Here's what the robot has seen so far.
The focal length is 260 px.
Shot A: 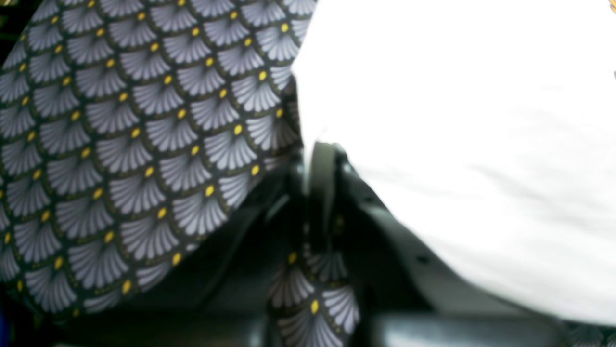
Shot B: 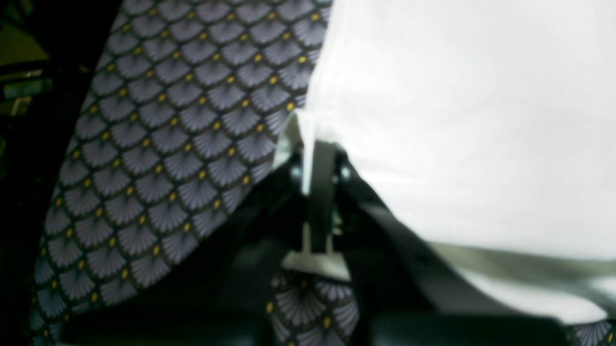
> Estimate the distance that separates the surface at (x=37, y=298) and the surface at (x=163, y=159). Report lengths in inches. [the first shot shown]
Approximately 3.6 in
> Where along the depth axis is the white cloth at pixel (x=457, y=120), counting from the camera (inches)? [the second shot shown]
Approximately 6.9 in
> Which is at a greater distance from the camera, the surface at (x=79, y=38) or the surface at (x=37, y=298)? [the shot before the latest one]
The surface at (x=79, y=38)
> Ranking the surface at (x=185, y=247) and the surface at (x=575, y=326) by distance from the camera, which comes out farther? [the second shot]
The surface at (x=185, y=247)
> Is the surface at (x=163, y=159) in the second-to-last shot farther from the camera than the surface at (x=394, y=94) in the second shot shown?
Nope
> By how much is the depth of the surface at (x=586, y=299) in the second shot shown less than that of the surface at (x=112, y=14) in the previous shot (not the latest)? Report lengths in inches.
1.6 in
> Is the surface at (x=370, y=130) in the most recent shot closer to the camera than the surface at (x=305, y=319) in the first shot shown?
Nope
